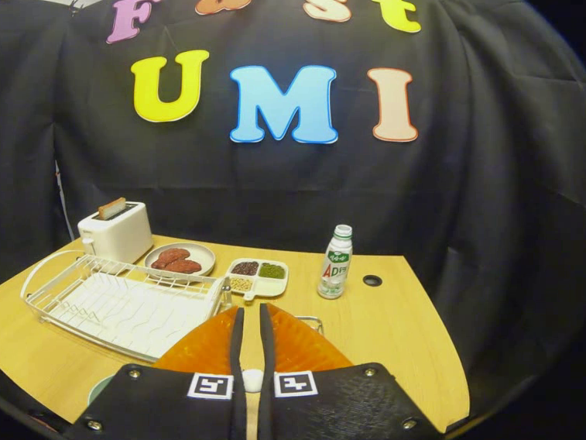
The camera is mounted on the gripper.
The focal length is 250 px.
Point [170, 317] appears at a camera distance of 16.9 in.
From the camera, point [143, 231] is more distant than point [327, 278] by 3.8 in.
The distance from point [143, 231] to point [170, 317] is 13.6 in.
Measured in 3D, the distance from point [272, 248] to point [233, 313] is 30.4 in.
Along the camera's viewing axis, point [217, 197] is 32.4 in out.
Comparing how far point [135, 228] and point [233, 313] are from the camera, the nearer is point [233, 313].
